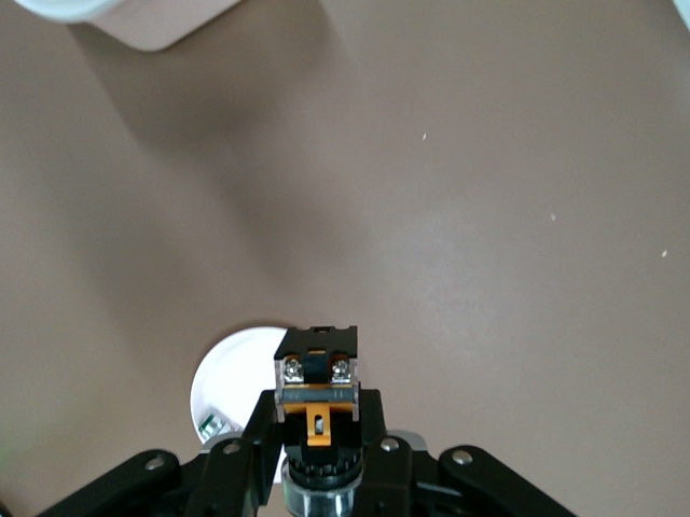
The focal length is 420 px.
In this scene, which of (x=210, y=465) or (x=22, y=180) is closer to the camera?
(x=210, y=465)

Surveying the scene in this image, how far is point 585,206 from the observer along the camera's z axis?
45.7 centimetres

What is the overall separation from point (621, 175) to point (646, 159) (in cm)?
3.0

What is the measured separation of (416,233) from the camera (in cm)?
46.9

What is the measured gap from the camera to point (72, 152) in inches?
18.97

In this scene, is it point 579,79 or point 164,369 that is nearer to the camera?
point 579,79

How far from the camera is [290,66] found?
46.1 centimetres

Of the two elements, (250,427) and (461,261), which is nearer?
(250,427)

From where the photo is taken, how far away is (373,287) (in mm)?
477

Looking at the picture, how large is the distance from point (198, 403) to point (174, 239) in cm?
19.4

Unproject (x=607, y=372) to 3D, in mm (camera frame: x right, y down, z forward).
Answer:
(296, 128, 471)

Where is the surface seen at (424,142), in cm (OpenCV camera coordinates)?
(8.5, -13.0, 46.0)

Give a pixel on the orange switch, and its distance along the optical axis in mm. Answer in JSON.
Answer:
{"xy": [317, 390], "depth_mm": 142}

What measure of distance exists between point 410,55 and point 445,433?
1.414 feet

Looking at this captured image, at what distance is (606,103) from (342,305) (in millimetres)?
363

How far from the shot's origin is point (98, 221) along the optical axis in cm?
48.7

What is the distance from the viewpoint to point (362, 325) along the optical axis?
0.482 metres

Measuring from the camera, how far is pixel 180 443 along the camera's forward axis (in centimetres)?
50.5
